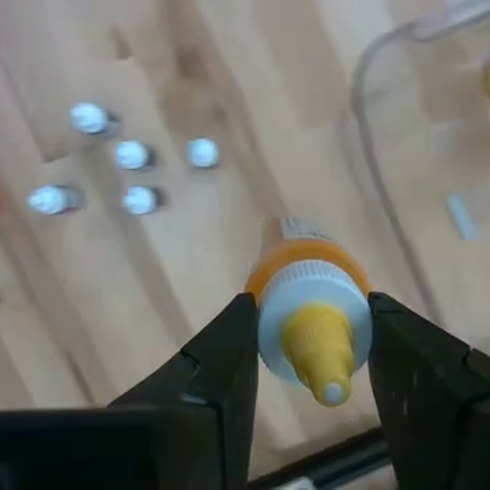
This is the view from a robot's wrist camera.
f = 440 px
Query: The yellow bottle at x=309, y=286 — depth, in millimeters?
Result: roughly 97mm
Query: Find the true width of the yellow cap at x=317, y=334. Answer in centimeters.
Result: roughly 1.4cm
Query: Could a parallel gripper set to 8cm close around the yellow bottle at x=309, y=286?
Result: yes
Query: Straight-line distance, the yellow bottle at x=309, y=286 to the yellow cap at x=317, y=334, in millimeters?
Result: roughly 12mm
